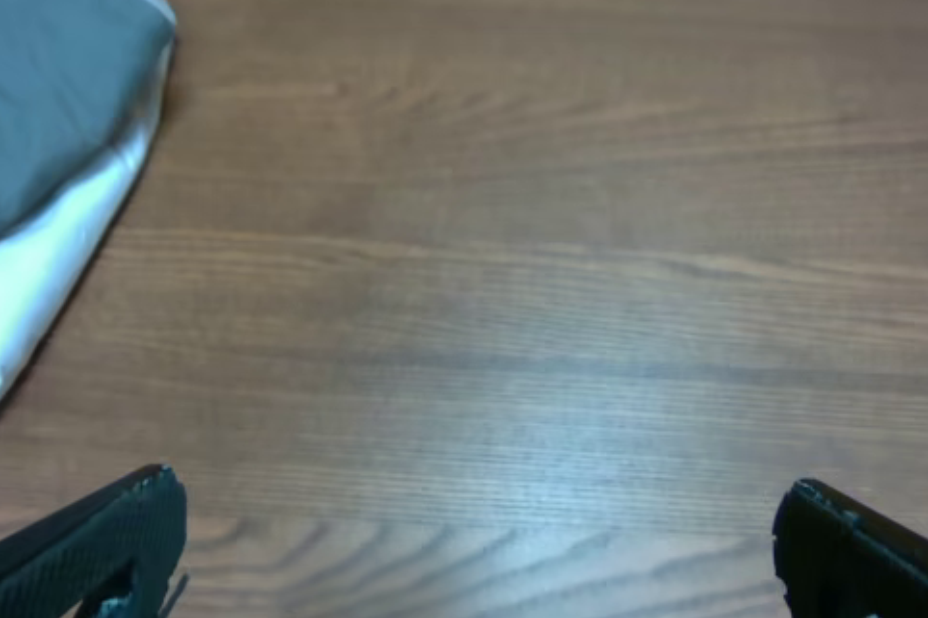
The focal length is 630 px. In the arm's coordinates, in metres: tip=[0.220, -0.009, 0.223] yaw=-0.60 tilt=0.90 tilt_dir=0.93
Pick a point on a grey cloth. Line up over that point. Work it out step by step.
Grey cloth: pixel (14, 39)
Going straight down, the gripper lands at: (453, 555)
Gap right in the picture ≈ -0.241 m
Gap up in the picture ≈ 0.242 m
Picture right, in the arm's axes = (cos(yaw), sin(yaw)) = (cos(-0.60), sin(-0.60)) = (0.825, -0.565)
Picture up, in the arm's axes = (-sin(yaw), cos(yaw)) = (0.565, 0.825)
Move = gap right × picture right + gap up × picture up = -0.241 × (0.825, -0.565) + 0.242 × (0.565, 0.825) = (-0.062, 0.336) m
Goal = tip + move = (0.220, -0.009) + (-0.062, 0.336) = (0.158, 0.327) m
Length of the move = √((-0.062)² + 0.336²) = 0.342 m
Lined up before the move (within 0.02 m)? 0.342 ≥ 0.02, so no
